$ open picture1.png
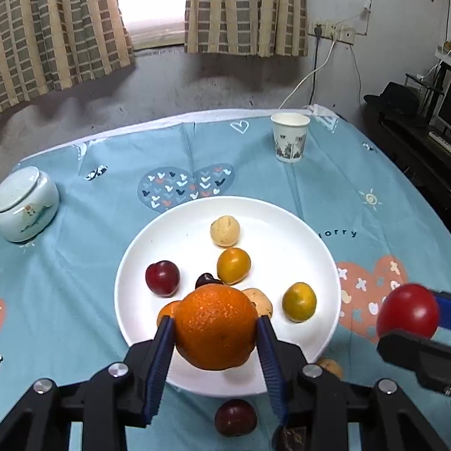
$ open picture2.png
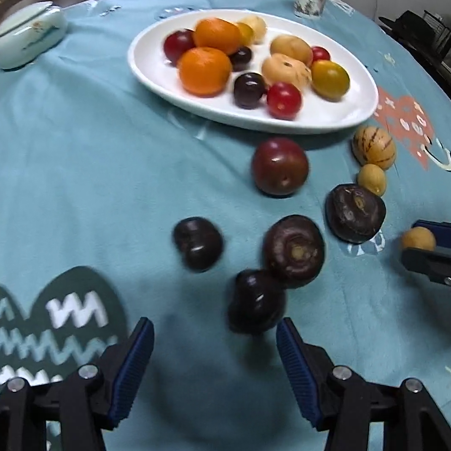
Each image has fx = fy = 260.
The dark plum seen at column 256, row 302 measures 1.1 inches across.
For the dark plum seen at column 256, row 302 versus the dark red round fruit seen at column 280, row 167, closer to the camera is the dark plum.
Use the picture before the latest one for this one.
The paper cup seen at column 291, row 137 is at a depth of 16.1 inches.
